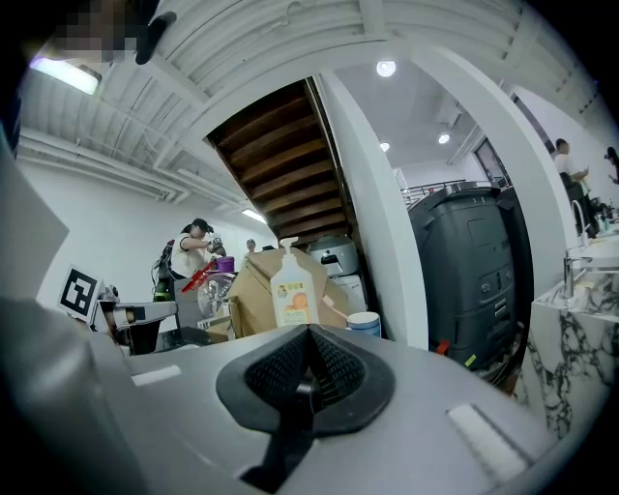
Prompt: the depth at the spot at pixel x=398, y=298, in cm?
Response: ~58.3 centimeters

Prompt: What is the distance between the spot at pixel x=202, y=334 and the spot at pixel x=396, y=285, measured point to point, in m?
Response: ~0.931 meters

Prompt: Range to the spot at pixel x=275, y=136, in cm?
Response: ~141.4 centimeters

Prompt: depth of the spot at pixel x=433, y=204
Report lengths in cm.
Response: ~58.0 centimeters

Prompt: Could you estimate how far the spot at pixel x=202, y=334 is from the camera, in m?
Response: ~0.530 meters

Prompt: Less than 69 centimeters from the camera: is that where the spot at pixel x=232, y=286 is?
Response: yes

